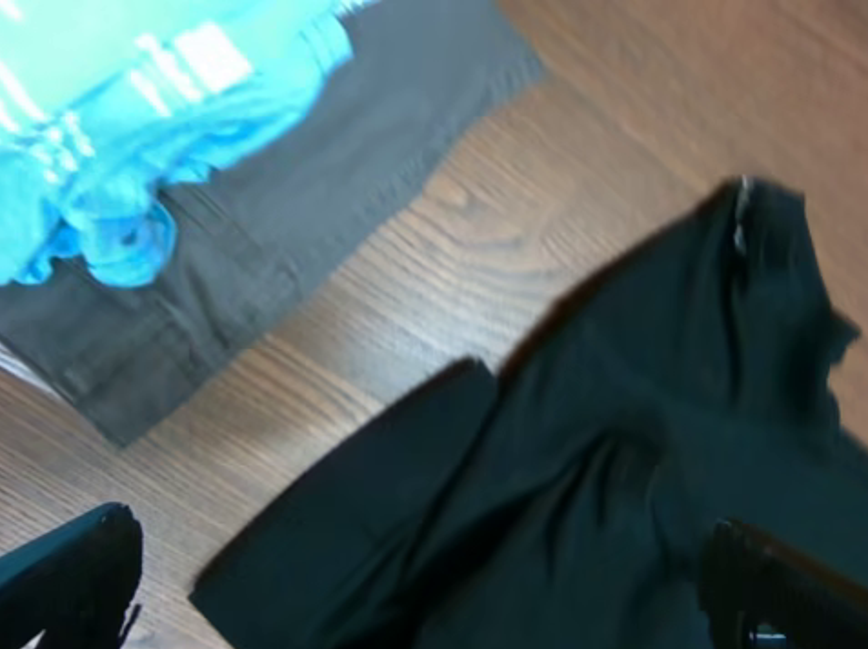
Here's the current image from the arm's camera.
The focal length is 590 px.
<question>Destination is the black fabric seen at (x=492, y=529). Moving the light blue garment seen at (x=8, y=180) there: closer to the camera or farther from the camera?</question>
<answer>farther</answer>
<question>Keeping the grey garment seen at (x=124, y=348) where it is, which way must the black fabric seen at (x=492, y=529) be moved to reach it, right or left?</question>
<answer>left</answer>
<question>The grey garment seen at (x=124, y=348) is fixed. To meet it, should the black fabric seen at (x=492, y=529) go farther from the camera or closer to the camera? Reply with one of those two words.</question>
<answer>closer</answer>
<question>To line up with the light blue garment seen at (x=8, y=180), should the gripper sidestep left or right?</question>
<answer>left</answer>
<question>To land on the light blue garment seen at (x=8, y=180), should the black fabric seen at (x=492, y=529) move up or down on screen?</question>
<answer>up</answer>
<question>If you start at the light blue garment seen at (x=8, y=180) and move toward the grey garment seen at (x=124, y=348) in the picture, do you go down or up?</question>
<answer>down</answer>
